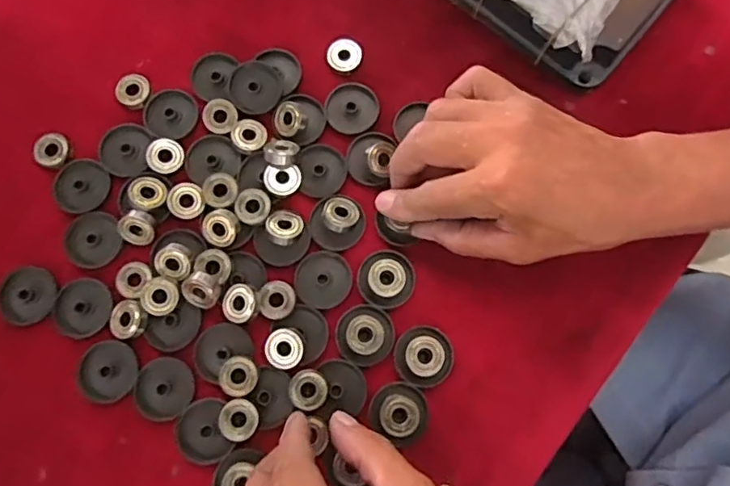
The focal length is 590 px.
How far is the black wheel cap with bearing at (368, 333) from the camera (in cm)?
33.2
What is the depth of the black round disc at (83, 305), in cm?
34.0
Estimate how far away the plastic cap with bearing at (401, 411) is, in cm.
32.0
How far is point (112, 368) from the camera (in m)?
0.328
